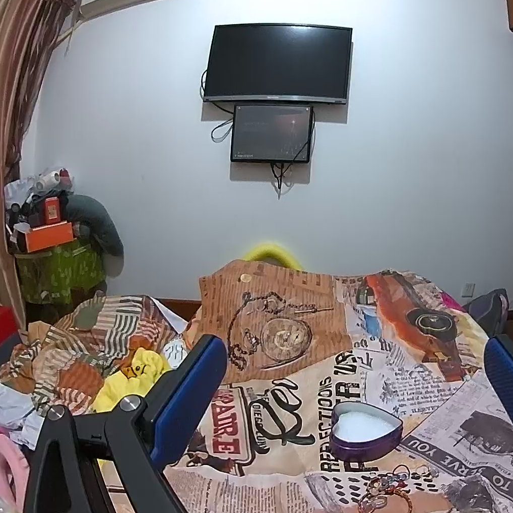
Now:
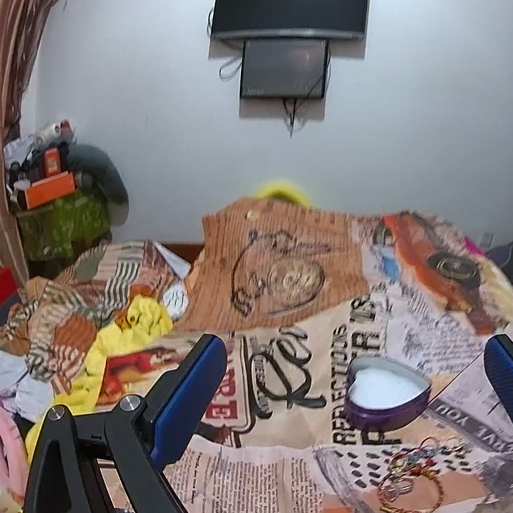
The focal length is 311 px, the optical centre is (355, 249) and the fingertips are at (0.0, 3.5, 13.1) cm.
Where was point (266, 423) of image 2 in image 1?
[264, 457]
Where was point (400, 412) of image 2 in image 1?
[377, 445]
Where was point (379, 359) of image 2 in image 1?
[360, 404]
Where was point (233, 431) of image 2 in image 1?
[236, 463]
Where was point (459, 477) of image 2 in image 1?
[426, 495]
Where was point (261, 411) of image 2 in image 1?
[260, 448]
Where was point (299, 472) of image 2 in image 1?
[293, 493]
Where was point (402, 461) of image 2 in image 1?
[378, 484]
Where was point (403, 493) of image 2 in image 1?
[378, 507]
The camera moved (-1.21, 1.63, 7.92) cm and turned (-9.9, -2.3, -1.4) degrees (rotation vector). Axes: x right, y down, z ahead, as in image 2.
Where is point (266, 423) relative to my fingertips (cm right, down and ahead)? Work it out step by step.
In image 1: (264, 457)
Lens distortion: too large to triangulate
Estimated depth: about 29.4 cm
Right of the camera: about -9.9 cm
Down from the camera: about 19.2 cm
Offset = (right, down, depth) - fingertips = (-9.9, 19.2, 29.4) - (0.0, 3.5, 13.1) = (-9.9, 15.7, 16.3) cm
Would closing now pinch that exact spot? no
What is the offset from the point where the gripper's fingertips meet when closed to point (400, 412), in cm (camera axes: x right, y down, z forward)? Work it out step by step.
In image 1: (377, 445)
Lens distortion: too large to triangulate
Estimated depth: about 28.5 cm
Right of the camera: about 4.6 cm
Down from the camera: about 16.7 cm
Offset = (right, down, depth) - fingertips = (4.6, 16.7, 28.5) - (0.0, 3.5, 13.1) = (4.6, 13.2, 15.4) cm
Would closing now pinch that exact spot? no
